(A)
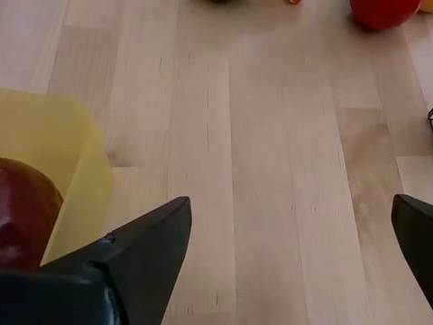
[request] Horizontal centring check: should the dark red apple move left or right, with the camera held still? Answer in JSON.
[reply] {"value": "right"}
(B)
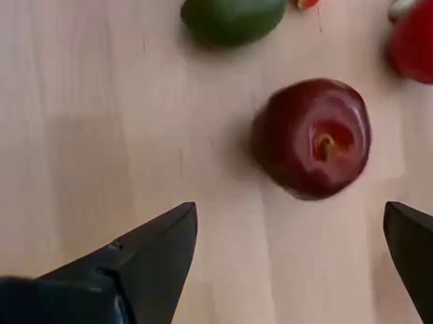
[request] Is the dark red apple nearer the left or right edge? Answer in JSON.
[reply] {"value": "right"}
